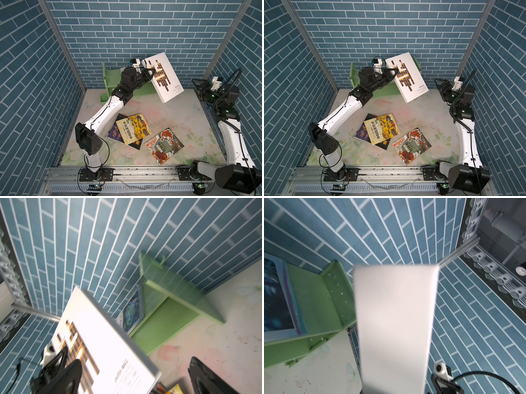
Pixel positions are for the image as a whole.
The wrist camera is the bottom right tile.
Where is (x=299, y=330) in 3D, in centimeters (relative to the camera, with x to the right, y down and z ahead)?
(-19.4, 6.5, 21.5)

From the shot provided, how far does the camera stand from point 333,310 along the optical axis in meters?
0.339

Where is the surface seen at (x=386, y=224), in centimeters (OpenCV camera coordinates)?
(-2.7, -20.9, 36.3)

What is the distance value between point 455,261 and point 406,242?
373 mm

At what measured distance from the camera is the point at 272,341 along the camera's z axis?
169 millimetres

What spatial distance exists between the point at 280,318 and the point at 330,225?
23.6 cm

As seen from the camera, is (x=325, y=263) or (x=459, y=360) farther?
(x=459, y=360)

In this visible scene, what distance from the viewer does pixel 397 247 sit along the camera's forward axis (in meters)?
0.457

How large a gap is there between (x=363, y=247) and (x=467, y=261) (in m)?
0.574

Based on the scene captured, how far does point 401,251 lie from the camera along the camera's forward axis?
48.2cm

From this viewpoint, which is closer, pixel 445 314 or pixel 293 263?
pixel 293 263

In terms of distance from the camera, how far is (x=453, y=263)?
671 millimetres

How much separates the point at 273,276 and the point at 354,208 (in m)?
0.236

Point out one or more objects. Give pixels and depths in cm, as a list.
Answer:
- shelf (318, 303): 30.2 cm

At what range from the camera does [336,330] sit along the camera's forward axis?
310mm

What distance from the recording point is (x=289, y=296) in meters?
0.235

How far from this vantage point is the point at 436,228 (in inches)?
18.56

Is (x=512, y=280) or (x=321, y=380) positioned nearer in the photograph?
(x=321, y=380)
